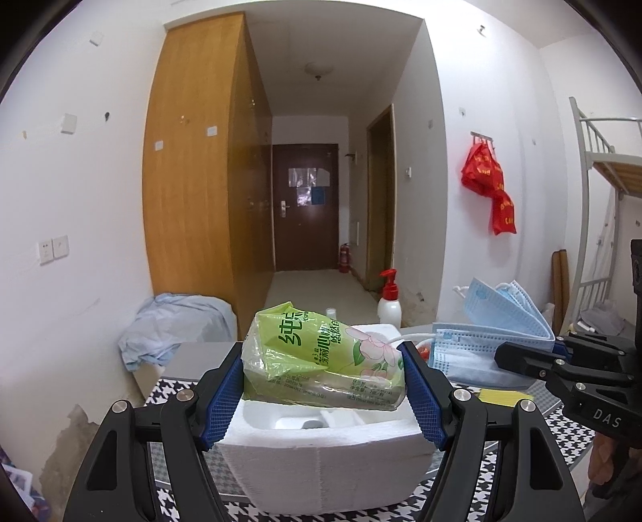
Query: How far back is the point at [312, 88] relative to the point at [196, 147], as seen by the camera? No need to be exact.
Result: ~121 cm
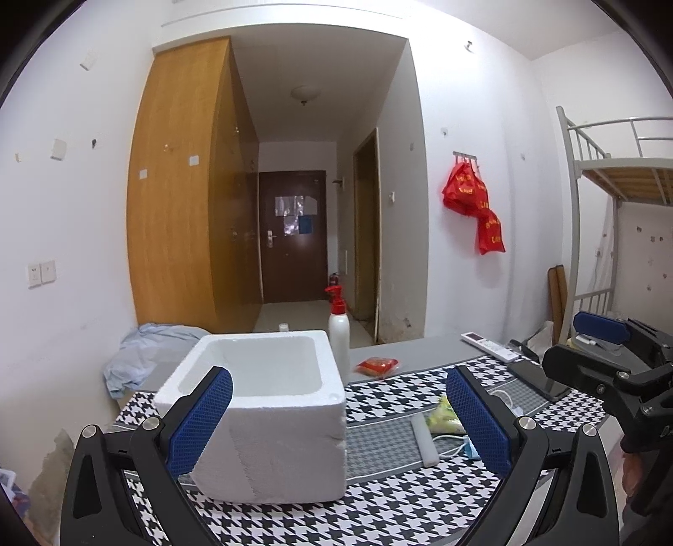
Query: How far back is the point at [392, 220] relative to the point at [464, 289], as seen by the camera? No need to be exact.
Result: ~40 cm
